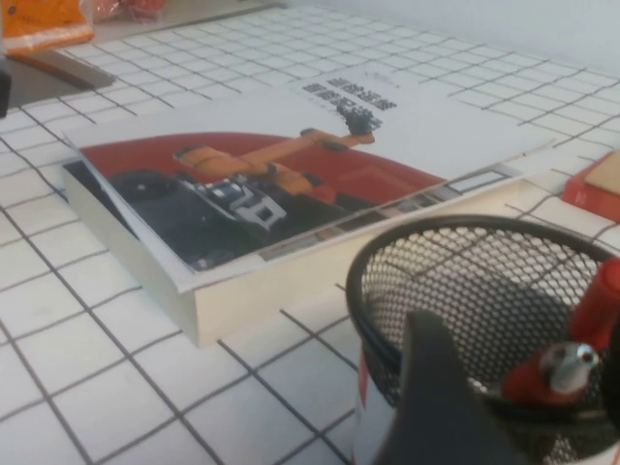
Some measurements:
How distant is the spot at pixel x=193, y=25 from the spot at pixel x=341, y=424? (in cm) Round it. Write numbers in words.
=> Eighty centimetres.
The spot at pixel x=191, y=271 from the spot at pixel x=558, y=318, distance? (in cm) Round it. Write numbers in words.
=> Sixteen centimetres.
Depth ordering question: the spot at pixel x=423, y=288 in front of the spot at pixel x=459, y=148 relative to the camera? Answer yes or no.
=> Yes.
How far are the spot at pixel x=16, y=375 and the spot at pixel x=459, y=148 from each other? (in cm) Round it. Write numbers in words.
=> Thirty centimetres.
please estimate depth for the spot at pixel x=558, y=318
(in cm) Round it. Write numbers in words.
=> Twenty centimetres.
